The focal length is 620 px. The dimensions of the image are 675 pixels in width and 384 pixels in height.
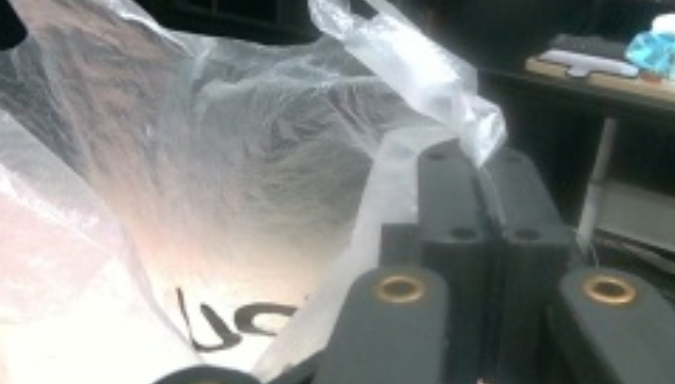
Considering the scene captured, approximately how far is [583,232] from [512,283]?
1.641 meters

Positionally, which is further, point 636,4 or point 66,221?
point 636,4

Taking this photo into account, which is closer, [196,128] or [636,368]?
[636,368]

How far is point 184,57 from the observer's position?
0.182 m

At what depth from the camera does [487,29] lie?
77.18 inches

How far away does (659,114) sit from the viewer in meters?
0.983

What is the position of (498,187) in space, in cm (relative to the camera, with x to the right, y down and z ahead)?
(2.4, -0.1, 9.1)

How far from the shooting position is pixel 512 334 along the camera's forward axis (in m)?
0.077

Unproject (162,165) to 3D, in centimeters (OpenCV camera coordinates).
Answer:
(-5.0, -0.8, 18.7)

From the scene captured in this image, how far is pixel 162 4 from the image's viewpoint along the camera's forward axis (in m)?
1.500

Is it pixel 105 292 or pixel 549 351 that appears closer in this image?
pixel 549 351

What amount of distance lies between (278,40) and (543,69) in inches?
22.29

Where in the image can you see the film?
[399,77]

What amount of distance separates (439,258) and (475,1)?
6.654ft

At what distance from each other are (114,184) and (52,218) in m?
0.019

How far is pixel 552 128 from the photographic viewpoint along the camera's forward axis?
163.0 centimetres

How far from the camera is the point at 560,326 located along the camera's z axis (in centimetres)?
6.9

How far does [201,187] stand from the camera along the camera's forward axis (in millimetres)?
184
